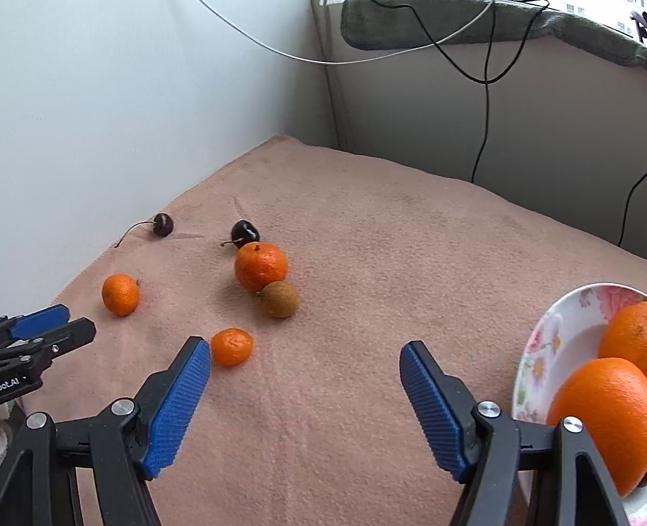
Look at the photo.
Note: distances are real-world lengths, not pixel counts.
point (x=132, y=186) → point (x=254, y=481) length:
12.4 inches
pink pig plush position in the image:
can't see any pink pig plush
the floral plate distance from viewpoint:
6.0 inches
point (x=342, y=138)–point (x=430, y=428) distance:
21.4 inches
